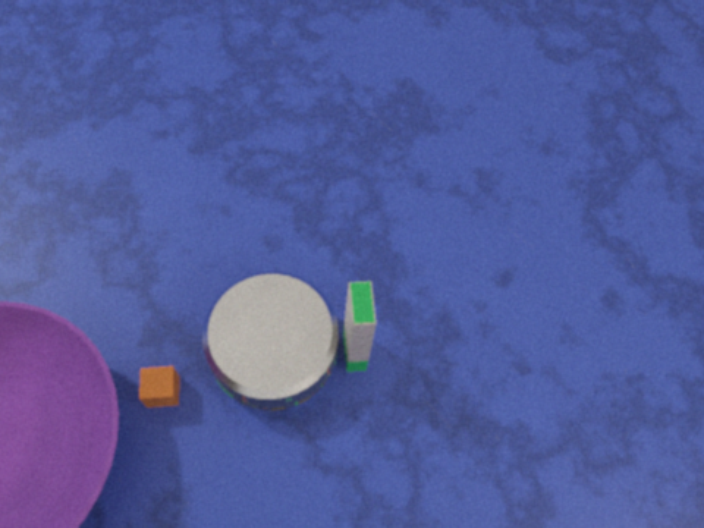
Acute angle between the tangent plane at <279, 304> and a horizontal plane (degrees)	0
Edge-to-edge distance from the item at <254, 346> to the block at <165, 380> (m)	0.02
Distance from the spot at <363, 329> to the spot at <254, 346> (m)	0.08
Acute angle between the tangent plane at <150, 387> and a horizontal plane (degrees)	0
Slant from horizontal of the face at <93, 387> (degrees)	48
